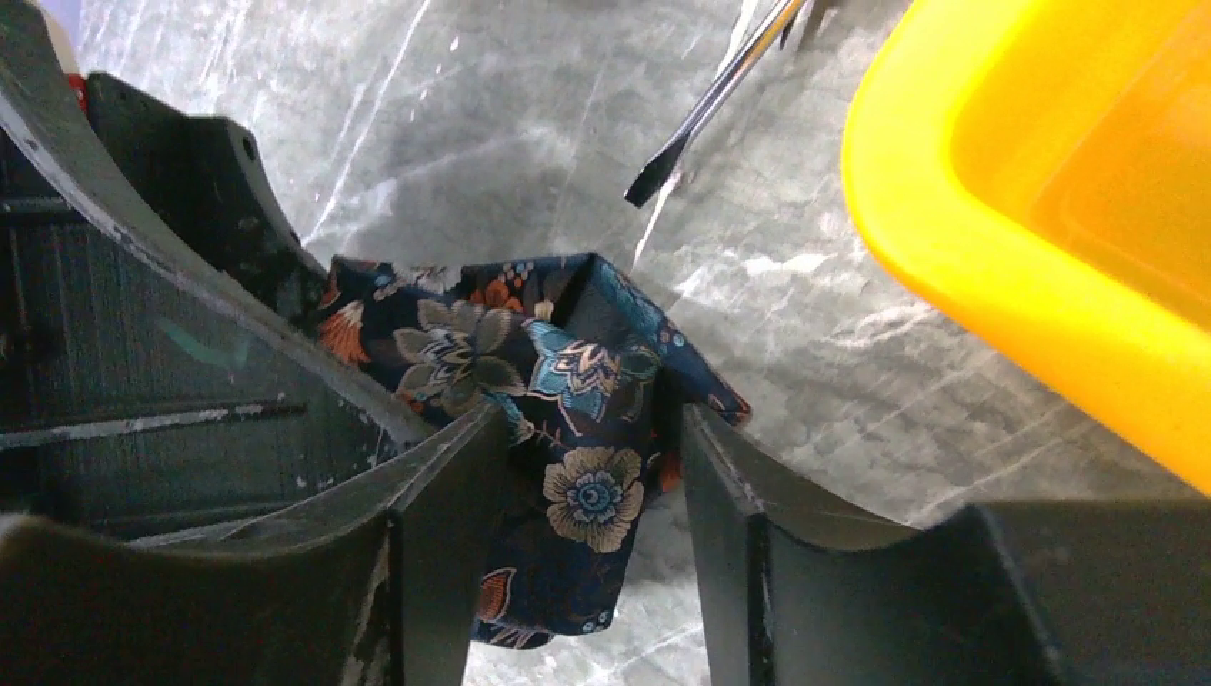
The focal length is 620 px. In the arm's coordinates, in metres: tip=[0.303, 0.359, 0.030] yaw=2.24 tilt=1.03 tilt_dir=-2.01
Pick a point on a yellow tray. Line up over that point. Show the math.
Yellow tray: pixel (1061, 185)
Going straight down, the gripper lands at: (592, 418)
Gap right in the image ≈ 0.092 m
Gap up in the image ≈ 0.046 m
Image right, in the arm's axes = (cos(yaw), sin(yaw)) = (cos(2.24), sin(2.24)) = (-0.620, 0.784)
Image up, in the arm's axes = (-sin(yaw), cos(yaw)) = (-0.784, -0.620)
Move = gap right × image right + gap up × image up = 0.092 × (-0.620, 0.784) + 0.046 × (-0.784, -0.620) = (-0.093, 0.044) m
Target = tip + move = (0.303, 0.359) + (-0.093, 0.044) = (0.210, 0.403) m
Length of the move = √((-0.093)² + 0.044²) = 0.103 m
Already lined up (within 0.02 m)? 0.103 ≥ 0.02, so no
